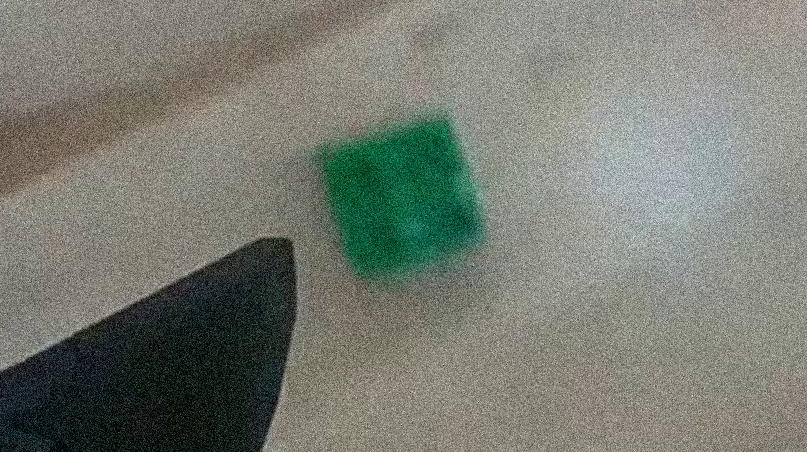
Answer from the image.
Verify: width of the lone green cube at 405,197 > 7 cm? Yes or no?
no
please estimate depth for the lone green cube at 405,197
19.4 cm
